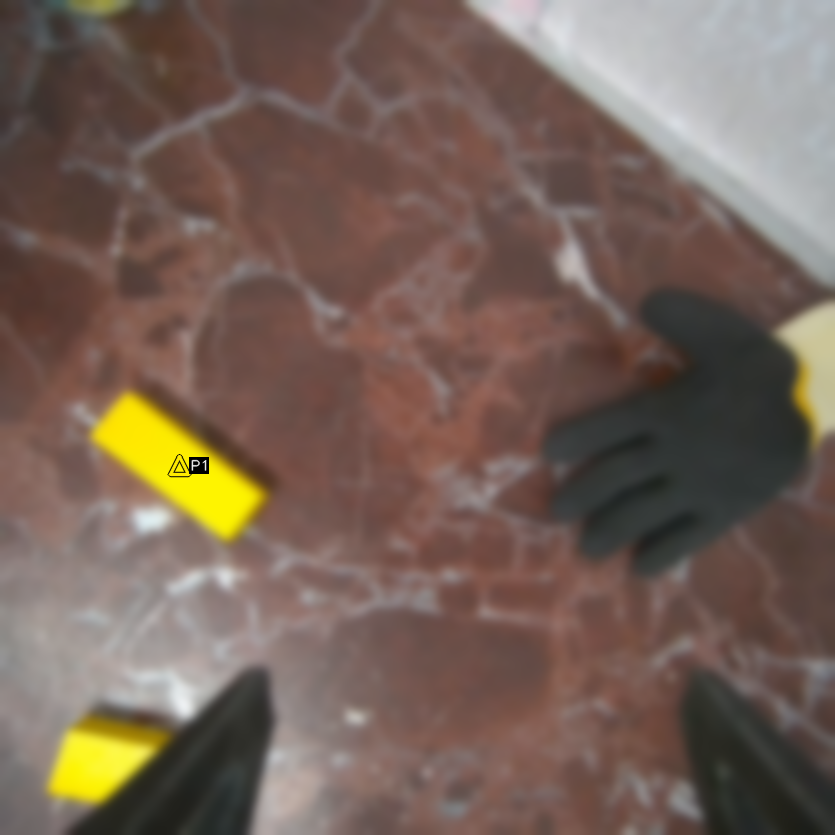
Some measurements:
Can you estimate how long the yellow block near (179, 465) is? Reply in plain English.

Looks like 9.4 cm.

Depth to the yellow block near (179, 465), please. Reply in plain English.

Estimated at 25.8 cm.

